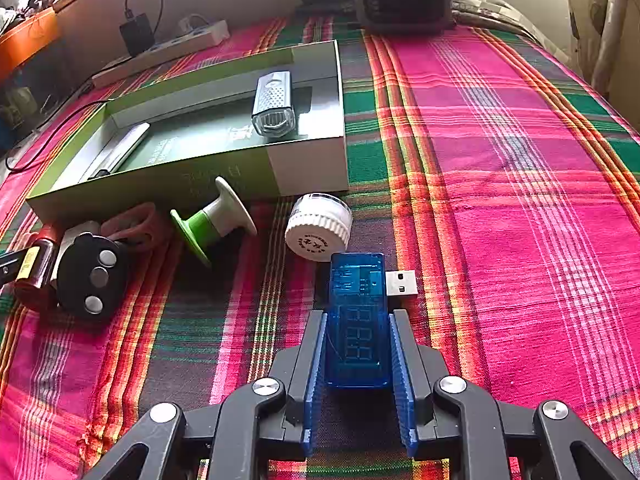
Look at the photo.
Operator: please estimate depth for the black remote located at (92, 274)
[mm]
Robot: 137 millimeters.
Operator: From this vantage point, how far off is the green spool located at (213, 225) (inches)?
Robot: Roughly 6 inches.
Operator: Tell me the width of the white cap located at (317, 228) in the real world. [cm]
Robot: roughly 3 centimeters
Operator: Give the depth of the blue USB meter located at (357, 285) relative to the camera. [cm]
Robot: 13 centimeters.
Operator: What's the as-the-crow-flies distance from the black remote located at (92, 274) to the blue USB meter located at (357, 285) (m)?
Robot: Estimated: 0.14 meters.
